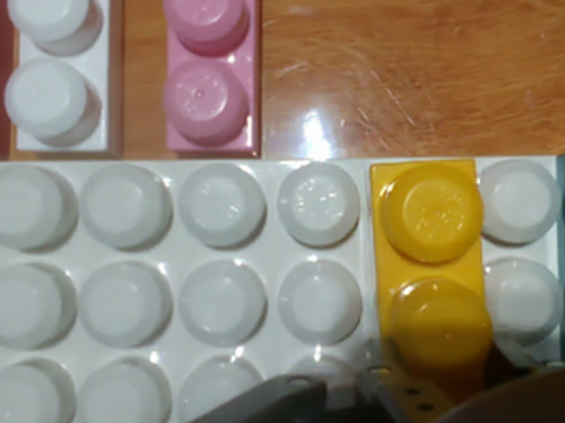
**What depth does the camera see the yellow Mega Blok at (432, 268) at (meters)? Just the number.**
0.195

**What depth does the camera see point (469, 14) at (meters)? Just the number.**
0.278

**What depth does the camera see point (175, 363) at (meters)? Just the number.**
0.254

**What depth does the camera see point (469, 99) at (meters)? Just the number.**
0.276

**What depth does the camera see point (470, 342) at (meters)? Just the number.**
0.181

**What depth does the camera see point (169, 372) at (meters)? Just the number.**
0.255

